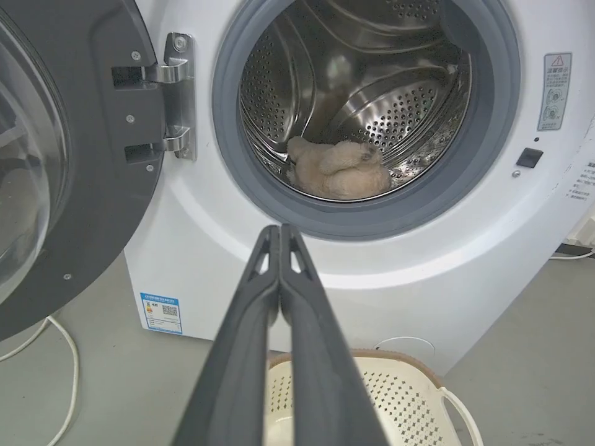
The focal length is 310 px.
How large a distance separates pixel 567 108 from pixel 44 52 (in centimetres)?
50.1

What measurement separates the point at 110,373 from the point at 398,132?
797 mm

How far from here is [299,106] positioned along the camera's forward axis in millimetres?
707

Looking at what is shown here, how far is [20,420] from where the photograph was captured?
0.459 metres

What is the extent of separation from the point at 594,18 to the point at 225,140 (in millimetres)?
390

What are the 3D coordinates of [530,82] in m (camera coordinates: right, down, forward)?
(0.244, -0.148, 0.311)

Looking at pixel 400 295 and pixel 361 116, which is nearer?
pixel 400 295

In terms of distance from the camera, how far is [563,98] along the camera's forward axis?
31.7cm

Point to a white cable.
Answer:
(75, 363)

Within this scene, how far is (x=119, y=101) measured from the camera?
0.884 feet

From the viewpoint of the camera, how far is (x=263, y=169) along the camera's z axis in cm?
45.4

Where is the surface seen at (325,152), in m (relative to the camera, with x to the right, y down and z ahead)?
(0.050, -0.134, 0.572)

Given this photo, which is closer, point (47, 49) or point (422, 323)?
point (47, 49)

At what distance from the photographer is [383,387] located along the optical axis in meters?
0.530

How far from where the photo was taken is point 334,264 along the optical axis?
1.558 feet

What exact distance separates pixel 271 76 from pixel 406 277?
508 mm

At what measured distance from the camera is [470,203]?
40.1 centimetres

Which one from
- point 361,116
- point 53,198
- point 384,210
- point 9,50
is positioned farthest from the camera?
point 361,116
